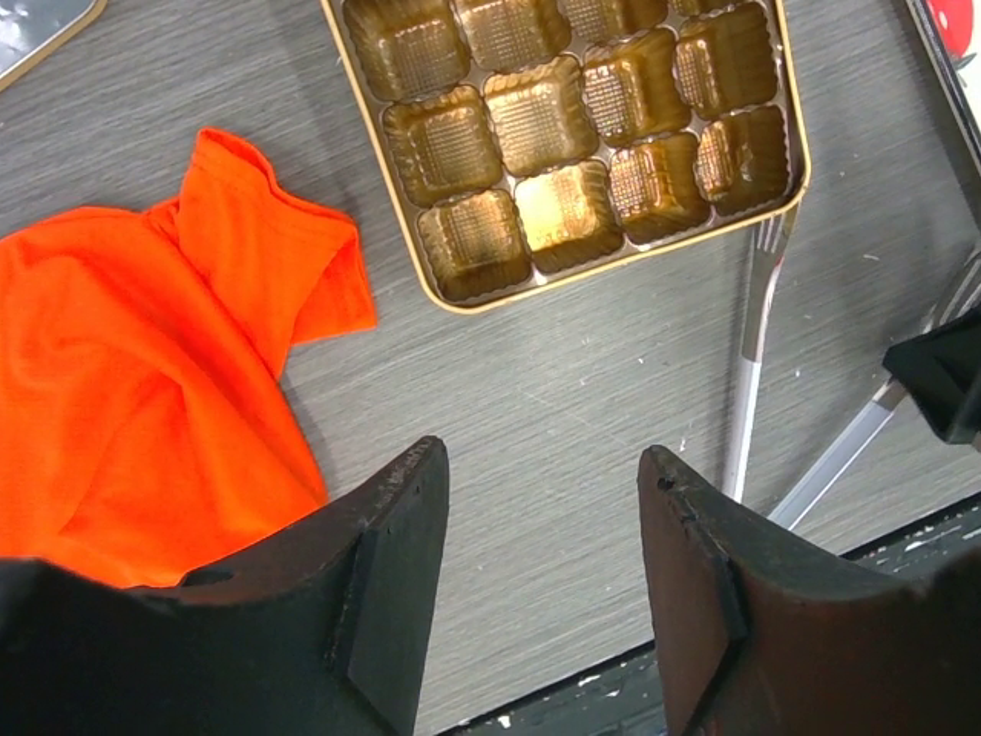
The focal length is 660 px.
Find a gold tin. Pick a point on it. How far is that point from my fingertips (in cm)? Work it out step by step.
Where the fingertips would meet: pixel (540, 451), depth ≈ 14.9 cm
Gold tin: pixel (586, 123), depth ≈ 30.7 cm
Forward = object depth − fingertip depth = 30.7 − 14.9 = 15.8 cm
Right of the fingertips ≈ 1.8 cm
Down from the fingertips ≈ -13.3 cm
Straight-line distance = √(forward² + right² + down²) = √(15.8² + 1.8² + (-13.3)²) = 20.7 cm
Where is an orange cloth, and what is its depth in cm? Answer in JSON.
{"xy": [106, 456], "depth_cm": 28.6}
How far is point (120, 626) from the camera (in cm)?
4.2
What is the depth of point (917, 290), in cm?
38.3
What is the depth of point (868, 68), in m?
0.346
